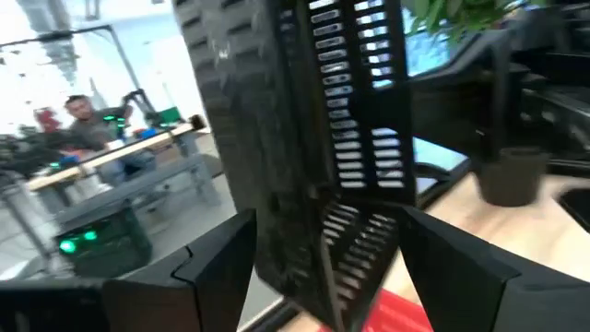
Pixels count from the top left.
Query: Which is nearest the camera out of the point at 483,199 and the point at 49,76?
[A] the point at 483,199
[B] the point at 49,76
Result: A
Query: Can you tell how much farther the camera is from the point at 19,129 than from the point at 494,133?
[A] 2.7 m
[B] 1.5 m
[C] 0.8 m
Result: A
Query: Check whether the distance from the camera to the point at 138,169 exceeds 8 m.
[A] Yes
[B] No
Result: B
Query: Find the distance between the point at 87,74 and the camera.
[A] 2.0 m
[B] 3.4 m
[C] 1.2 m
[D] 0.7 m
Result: B
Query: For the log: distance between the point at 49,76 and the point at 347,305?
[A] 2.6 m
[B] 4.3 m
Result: B
